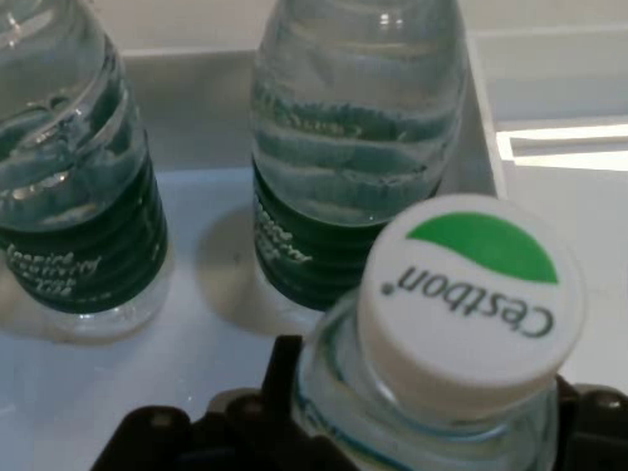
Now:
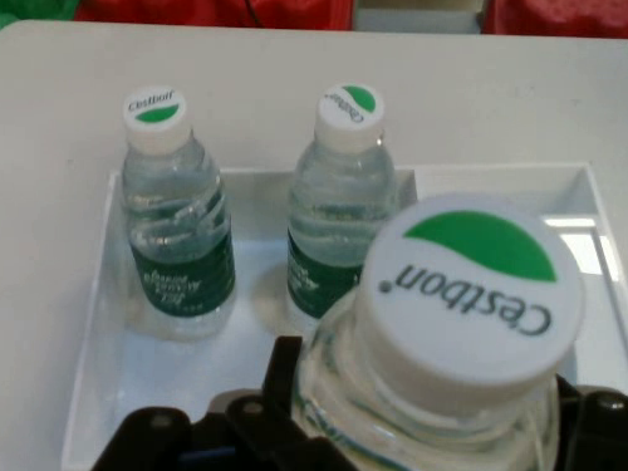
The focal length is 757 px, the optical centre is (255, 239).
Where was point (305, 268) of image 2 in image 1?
[286, 228]
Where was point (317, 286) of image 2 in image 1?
[307, 259]
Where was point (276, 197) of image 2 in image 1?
[231, 101]
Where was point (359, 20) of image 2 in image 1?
out of view
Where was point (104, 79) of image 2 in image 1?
out of view
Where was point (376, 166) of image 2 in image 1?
[430, 27]
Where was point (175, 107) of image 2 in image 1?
out of view
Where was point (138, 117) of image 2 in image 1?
out of view
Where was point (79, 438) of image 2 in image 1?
out of view
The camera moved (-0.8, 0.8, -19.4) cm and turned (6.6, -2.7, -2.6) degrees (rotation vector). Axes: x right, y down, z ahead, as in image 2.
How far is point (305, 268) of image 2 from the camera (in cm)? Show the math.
Same point in image 1: (286, 228)
Lens distortion: small
With the camera's turn undone = (286, 228) rotated by (-6.6, 2.7, 2.6) degrees = (321, 318)
Disparity in y = 318 - 268 = 50 px
Pixels from centre = 318 - 239 = 79 px
Depth = (focal length * move down - pixels from centre * move ahead) / disparity = (757 * 0.8 - 79 * (-19.4)) / 50 = (605.6 - (-1532.6)) / 50 = 2138.2 / 50 = 42.8 cm
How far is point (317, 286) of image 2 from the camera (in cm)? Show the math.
Same point in image 1: (307, 259)
Lens distortion: small
With the camera's turn undone = (307, 259) rotated by (-6.6, 2.7, 2.6) degrees = (341, 350)
Disparity in y = 350 - 286 = 64 px
Pixels from centre = 350 - 239 = 111 px
Depth = (focal length * move down - pixels from centre * move ahead) / disparity = (757 * 0.8 - 111 * (-19.4)) / 64 = (605.6 - (-2153.4)) / 64 = 2759 / 64 = 43.1 cm
